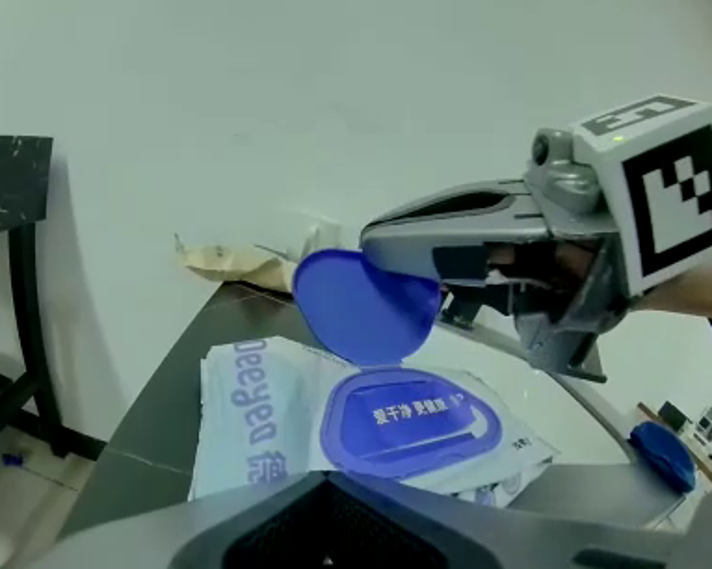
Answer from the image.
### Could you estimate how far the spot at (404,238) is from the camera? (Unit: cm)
15.5 centimetres, roughly.

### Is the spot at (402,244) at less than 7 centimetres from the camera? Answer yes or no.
no

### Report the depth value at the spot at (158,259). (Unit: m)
The depth is 0.429 metres.

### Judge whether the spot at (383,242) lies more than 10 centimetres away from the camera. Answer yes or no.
yes

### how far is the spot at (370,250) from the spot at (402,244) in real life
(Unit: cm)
About 2.2 centimetres apart.

